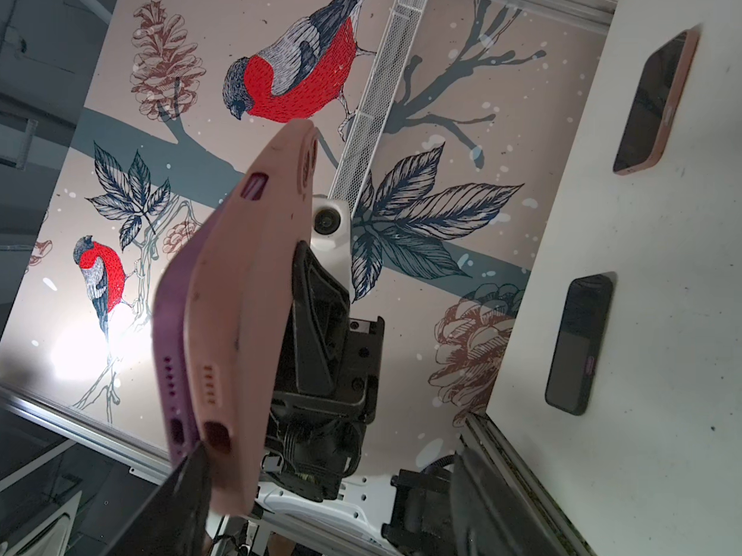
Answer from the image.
<question>In photo terms, if a rope tied to the purple phone near x=181, y=430 is pulled leftwards, does the purple phone near x=181, y=430 move toward the centre or away from the centre?</question>
<answer>away from the centre</answer>
<question>Would shoving the pink phone case near x=241, y=299 leftward bring it closer to the middle of the picture?</question>
<answer>no</answer>
